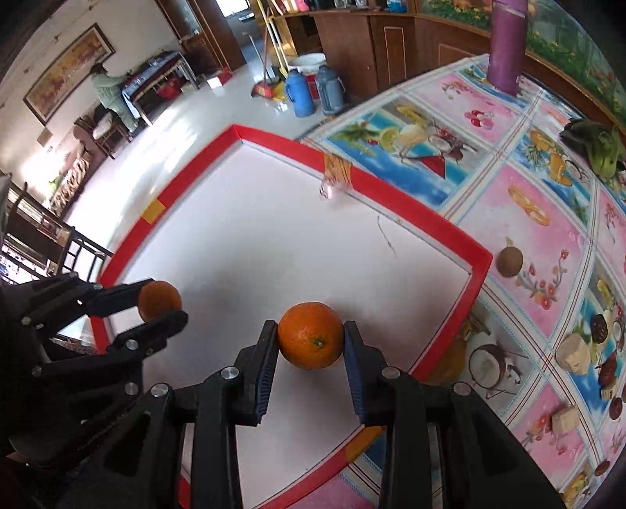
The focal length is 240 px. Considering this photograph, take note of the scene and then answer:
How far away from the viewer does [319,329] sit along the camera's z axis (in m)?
0.107

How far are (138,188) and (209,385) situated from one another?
2310 mm

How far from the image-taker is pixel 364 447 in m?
0.090

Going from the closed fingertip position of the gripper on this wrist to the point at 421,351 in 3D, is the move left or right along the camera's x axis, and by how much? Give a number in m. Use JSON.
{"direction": "right", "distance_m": 0.066}

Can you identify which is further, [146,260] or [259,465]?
[146,260]

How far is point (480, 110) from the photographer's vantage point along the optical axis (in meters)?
0.208

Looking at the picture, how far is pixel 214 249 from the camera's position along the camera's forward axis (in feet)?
0.612

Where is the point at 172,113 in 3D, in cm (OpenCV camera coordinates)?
(-177.8, -195.0, 227.4)

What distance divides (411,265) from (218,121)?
221.4cm

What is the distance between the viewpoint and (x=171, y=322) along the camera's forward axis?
0.129 meters

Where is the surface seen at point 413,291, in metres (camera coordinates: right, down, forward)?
(0.066, 0.017, 0.143)

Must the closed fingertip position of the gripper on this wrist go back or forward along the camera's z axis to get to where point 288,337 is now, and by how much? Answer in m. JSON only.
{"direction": "back", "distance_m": 0.021}

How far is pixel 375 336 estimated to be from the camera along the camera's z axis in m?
0.138

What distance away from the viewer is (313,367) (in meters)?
0.108

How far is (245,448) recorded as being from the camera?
0.121 meters

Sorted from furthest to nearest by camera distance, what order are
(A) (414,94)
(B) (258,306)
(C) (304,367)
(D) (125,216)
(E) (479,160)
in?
(D) (125,216), (A) (414,94), (E) (479,160), (B) (258,306), (C) (304,367)

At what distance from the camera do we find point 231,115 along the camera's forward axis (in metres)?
1.730

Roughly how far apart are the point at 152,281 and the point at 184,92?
3.955 m

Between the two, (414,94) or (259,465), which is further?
(414,94)

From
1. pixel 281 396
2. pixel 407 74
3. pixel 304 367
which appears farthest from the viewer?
pixel 407 74

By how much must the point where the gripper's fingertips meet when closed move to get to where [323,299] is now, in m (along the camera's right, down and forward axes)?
(0.007, -0.014, 0.023)

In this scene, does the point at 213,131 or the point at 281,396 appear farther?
the point at 213,131

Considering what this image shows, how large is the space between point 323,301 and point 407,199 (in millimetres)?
85

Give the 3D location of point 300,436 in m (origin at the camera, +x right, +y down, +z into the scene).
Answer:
(-0.006, 0.105, 0.120)

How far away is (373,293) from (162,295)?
0.446 feet

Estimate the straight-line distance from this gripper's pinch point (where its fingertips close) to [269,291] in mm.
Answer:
47

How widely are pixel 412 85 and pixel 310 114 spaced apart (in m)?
1.461
